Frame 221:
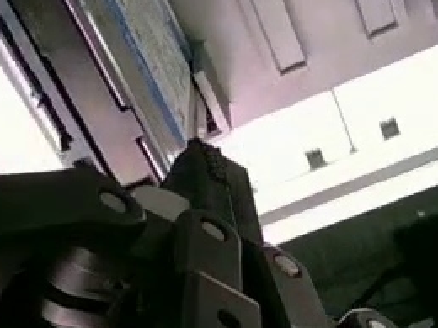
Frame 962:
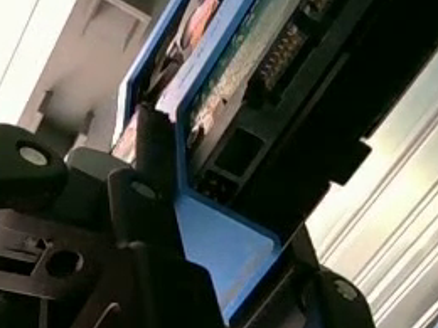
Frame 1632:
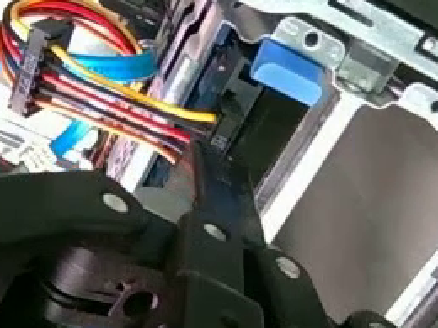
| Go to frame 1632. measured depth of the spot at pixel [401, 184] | 243 mm |
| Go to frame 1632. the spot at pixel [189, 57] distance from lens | 173 mm |
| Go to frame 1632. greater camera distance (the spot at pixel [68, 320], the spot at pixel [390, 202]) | The spot at pixel [390, 202] |
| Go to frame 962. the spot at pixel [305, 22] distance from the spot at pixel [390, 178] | 429 mm |
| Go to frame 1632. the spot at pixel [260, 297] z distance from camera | 121 mm |
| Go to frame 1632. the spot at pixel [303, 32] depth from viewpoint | 157 mm |
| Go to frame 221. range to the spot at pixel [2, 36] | 167 mm |
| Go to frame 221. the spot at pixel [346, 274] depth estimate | 1387 mm |
